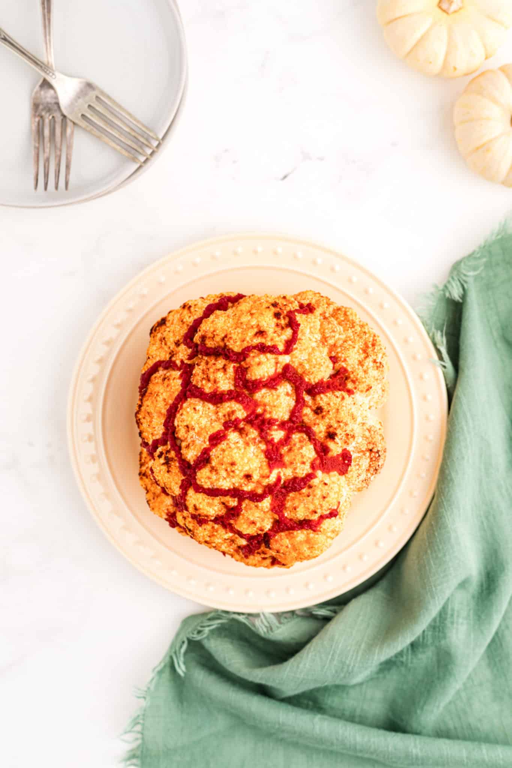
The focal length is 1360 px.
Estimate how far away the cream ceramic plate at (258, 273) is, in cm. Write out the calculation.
Edges: (67, 425), (446, 425)
Real size ~ 25.9 cm
Size in pixels = 446 - 67 = 379 px
Depth = focal length * real size / size in pixels = 1360 * 25.9 / 379 = 92.9 cm
